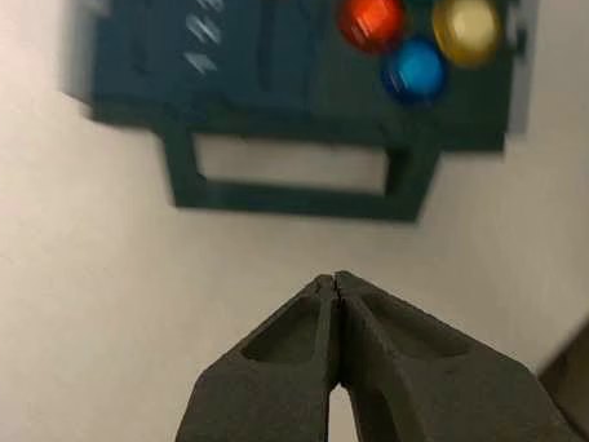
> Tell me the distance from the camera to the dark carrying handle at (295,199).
Approximately 27.2cm
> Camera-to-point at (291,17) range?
Approximately 25.7cm
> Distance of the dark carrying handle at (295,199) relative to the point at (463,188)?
Approximately 14.2cm
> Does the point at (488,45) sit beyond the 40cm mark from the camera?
No
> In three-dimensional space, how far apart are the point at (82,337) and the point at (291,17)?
Approximately 22.9cm
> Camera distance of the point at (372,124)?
Approximately 26.3cm
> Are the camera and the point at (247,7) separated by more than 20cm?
Yes
